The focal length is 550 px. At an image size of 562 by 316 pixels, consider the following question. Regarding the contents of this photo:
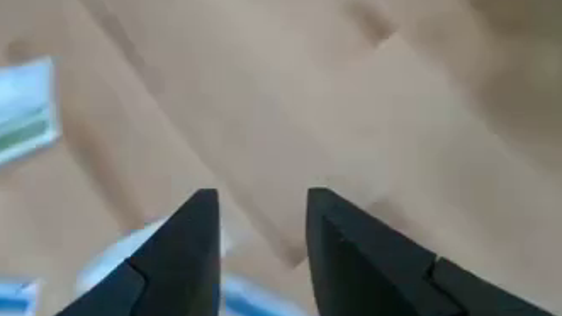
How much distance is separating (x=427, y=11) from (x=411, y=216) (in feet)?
0.253

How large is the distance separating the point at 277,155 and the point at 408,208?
5.1 centimetres

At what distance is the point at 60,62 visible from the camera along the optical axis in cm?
23.2

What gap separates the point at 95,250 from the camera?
21.8 centimetres

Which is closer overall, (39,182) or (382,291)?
(382,291)

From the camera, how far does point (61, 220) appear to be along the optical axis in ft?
0.727

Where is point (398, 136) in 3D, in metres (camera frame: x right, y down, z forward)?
(0.042, -0.008, 0.208)

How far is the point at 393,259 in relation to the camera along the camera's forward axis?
0.081 meters

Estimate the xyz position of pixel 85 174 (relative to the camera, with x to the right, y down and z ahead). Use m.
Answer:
(-0.081, 0.007, 0.223)

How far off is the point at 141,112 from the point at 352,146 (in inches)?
3.37

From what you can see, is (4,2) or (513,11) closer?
(513,11)

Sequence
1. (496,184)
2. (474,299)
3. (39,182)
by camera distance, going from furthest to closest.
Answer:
(39,182)
(496,184)
(474,299)

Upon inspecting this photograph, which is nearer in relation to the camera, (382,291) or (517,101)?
(382,291)

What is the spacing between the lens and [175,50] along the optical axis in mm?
225

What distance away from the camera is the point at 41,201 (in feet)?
0.735

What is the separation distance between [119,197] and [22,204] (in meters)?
0.044

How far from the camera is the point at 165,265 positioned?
74mm

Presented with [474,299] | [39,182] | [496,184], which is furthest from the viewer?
[39,182]

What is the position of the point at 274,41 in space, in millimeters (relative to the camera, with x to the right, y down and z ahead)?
(-3, -46, 220)

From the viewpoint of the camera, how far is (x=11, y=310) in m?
0.219

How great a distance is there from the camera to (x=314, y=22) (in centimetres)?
21.8

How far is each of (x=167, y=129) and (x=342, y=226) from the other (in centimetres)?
14.1
